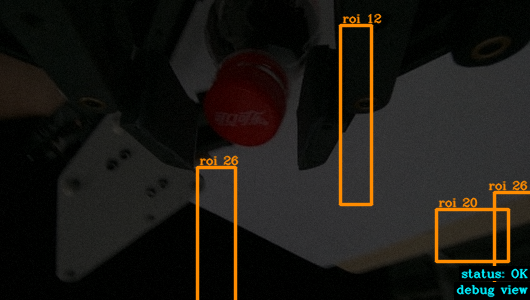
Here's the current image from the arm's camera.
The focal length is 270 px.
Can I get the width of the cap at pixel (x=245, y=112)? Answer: 30 millimetres
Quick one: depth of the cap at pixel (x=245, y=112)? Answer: 107 millimetres
